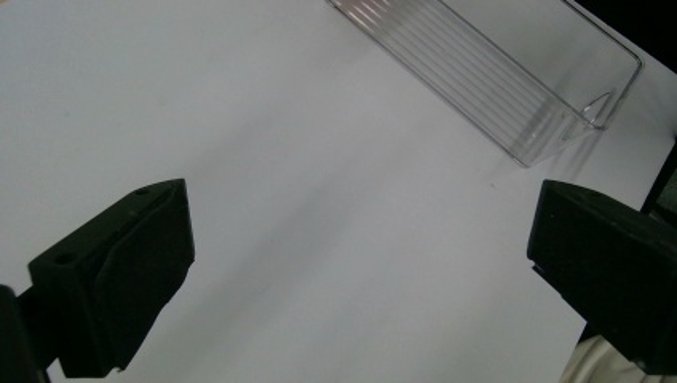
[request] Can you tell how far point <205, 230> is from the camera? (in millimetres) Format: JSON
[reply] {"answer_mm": 237}
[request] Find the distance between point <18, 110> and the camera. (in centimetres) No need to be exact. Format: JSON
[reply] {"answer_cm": 24}
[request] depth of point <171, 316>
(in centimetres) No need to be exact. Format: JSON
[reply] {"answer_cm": 22}
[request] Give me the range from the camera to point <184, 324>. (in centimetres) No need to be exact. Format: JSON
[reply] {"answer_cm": 22}
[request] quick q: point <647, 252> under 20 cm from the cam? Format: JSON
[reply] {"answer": true}
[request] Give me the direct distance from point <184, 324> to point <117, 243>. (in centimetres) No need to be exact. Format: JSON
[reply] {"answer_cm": 18}
